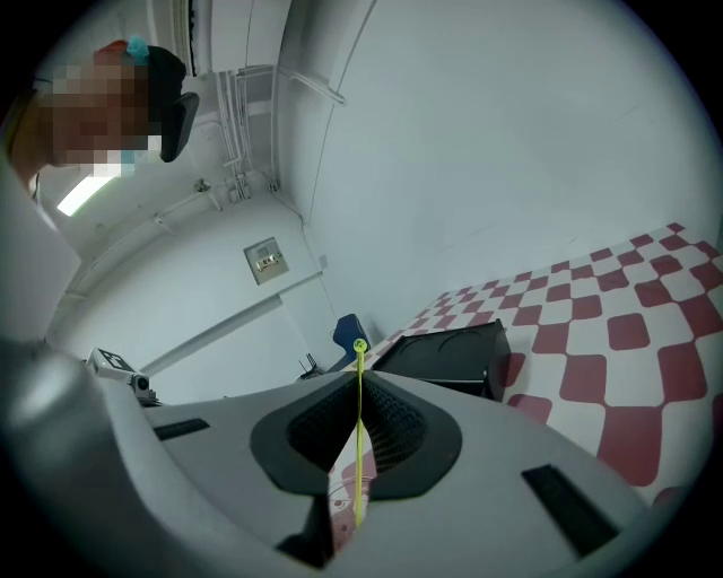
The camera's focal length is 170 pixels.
[INFO] the spot at [510, 317] depth (from camera): 13.6 inches
[INFO] camera proximity the spot at [446, 194] vs the spot at [420, 297]: The spot at [446, 194]
[INFO] spatial distance the spot at [303, 360] to the spot at [510, 317]: 93.7 inches
[INFO] measured distance the spot at [446, 194] to the spot at [451, 147]: 7.5 inches
[INFO] distance from camera to the spot at [451, 147]: 19.3 inches
[INFO] the spot at [303, 360] observed depth: 86.1 inches
[INFO] the spot at [288, 335]/the spot at [393, 287] farther from lens: The spot at [288, 335]
